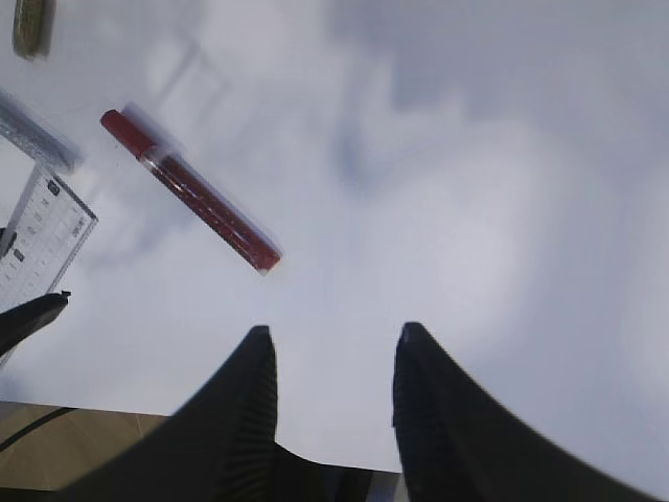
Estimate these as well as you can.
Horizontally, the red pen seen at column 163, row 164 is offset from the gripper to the left.
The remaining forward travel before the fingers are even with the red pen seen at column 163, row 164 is 187 millimeters.
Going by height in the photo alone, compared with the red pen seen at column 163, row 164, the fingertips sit lower.
